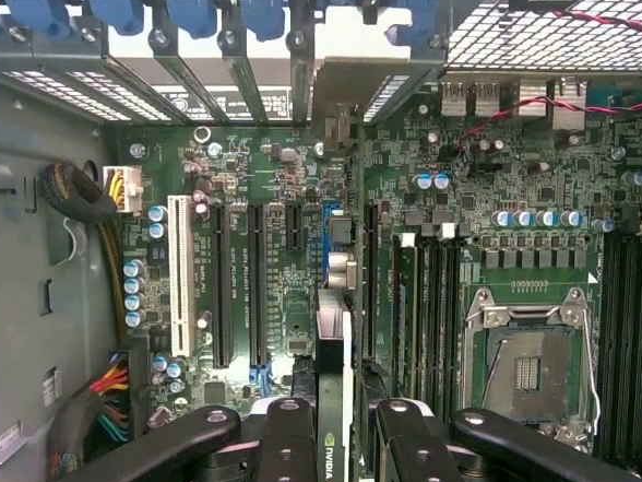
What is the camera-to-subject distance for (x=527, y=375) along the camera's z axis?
0.831ft

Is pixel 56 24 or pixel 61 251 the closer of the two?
pixel 56 24

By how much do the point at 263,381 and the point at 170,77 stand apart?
6.58 inches

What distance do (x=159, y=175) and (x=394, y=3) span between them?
162mm

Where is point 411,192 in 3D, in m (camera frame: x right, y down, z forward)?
(0.050, -0.027, 0.242)

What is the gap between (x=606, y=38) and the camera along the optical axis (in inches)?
6.41

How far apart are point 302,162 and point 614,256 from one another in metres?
0.19

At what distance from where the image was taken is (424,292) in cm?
24.5

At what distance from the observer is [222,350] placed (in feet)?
0.79

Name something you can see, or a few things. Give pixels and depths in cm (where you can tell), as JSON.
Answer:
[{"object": "bare CPU socket", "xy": [530, 365], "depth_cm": 25.3}, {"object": "green motherboard", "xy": [284, 179], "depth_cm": 23.8}, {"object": "gpu", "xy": [336, 300]}]

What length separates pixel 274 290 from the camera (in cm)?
24.2

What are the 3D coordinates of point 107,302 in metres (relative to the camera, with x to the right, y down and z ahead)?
(-0.116, 0.033, 0.231)

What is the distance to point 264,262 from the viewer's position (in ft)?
0.79

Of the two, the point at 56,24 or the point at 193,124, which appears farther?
the point at 193,124

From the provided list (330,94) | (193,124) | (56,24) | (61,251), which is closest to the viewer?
(56,24)

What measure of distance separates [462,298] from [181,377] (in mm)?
166

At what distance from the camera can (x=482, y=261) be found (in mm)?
247

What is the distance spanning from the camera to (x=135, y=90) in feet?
0.53
